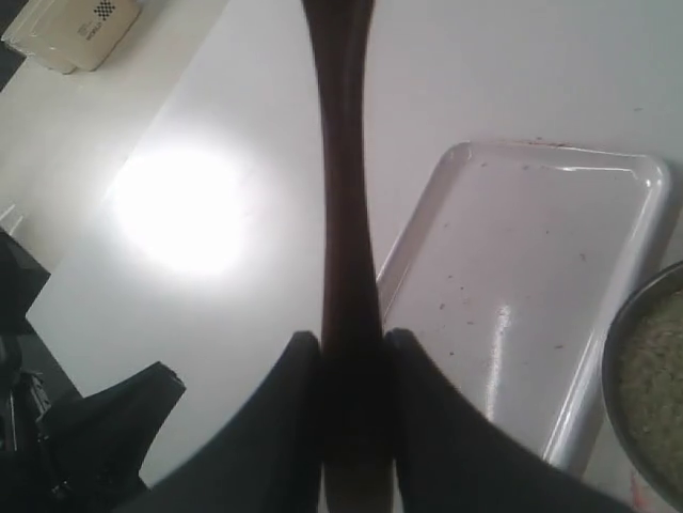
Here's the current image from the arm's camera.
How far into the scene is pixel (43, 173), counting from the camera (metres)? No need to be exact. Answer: 1.13 m
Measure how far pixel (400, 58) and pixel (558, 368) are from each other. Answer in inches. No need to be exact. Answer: 16 in
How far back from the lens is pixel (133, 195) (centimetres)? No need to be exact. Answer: 85 cm
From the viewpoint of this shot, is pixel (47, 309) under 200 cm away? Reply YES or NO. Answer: YES
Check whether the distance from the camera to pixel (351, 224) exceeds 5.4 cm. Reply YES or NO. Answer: YES
